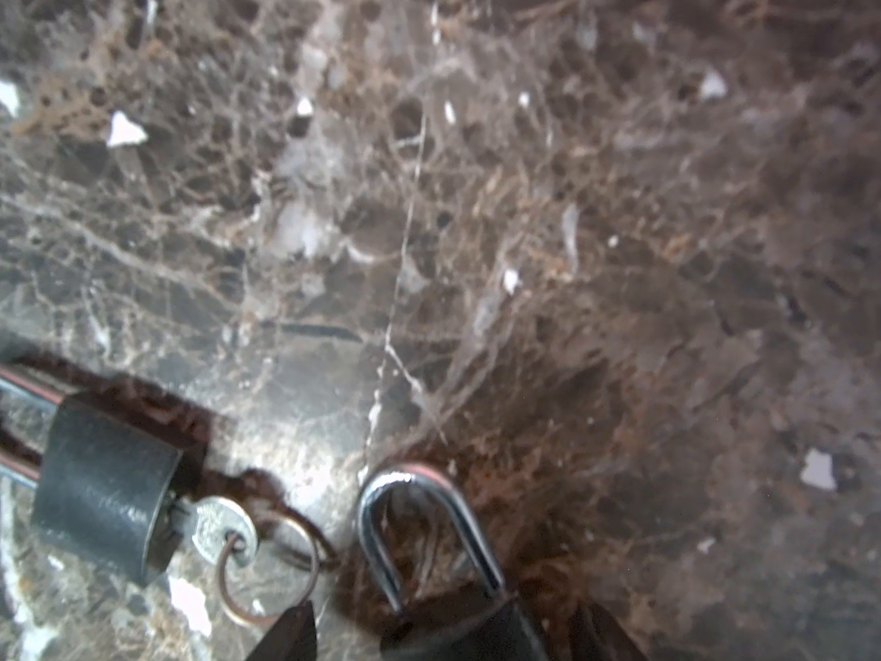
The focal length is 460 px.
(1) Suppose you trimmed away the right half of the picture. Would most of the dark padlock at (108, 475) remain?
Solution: yes
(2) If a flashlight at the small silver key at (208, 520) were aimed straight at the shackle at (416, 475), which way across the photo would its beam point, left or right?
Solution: right
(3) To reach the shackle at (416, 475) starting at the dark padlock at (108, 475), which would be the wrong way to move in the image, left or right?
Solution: left
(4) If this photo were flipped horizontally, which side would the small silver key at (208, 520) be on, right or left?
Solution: right
